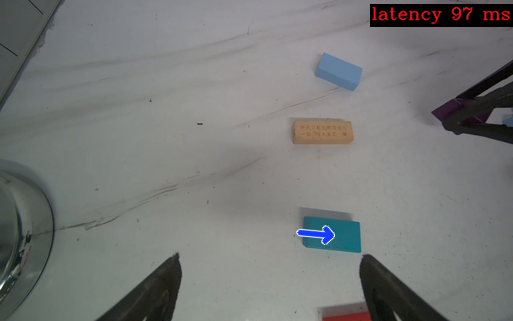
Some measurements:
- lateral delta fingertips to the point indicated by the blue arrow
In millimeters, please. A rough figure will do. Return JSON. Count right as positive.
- {"right_mm": 74}
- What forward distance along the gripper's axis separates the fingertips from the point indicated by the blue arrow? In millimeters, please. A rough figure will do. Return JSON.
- {"value_mm": 74}
